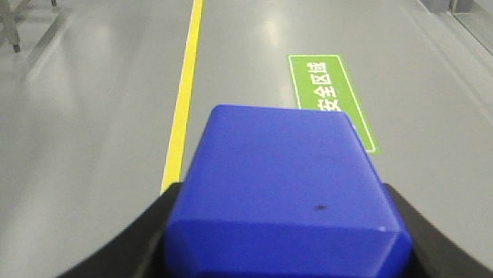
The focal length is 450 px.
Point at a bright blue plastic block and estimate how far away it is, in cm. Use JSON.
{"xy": [278, 174], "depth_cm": 10.6}
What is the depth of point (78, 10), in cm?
256.0
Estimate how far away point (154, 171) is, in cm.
154.3
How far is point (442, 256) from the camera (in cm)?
8.5
